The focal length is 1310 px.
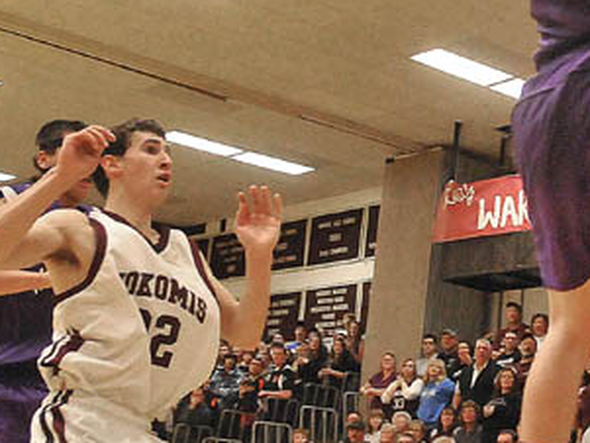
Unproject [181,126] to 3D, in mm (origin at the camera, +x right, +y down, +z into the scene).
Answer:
(-1397, -1182, 16720)

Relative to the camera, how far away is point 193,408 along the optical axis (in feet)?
56.1

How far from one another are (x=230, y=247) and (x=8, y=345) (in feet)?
57.3

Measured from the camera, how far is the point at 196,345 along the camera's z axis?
3130 millimetres

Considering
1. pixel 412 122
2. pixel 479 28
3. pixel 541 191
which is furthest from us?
pixel 412 122

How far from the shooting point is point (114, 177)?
3.28 metres

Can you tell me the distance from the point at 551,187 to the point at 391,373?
1266 centimetres

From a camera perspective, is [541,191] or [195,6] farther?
[195,6]

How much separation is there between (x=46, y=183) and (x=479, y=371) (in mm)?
10501

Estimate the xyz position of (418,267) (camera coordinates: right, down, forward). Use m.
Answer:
(1.53, 0.57, 16.21)

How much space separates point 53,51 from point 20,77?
43.9 inches

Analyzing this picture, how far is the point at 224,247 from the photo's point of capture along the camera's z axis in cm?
2175

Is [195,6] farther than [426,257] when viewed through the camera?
No

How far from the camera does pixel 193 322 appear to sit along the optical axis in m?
3.13

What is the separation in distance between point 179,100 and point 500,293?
15.0 feet

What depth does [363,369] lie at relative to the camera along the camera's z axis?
1676cm

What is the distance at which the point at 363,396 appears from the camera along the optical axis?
16.0 metres

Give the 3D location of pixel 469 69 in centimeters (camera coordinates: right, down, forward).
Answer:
(183, -159, 1367)

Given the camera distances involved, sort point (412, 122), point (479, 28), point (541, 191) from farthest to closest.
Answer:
point (412, 122)
point (479, 28)
point (541, 191)

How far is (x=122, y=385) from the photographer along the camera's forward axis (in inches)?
116

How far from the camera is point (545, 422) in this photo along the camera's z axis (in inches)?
116

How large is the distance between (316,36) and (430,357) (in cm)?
396

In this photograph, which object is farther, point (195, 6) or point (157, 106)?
point (157, 106)
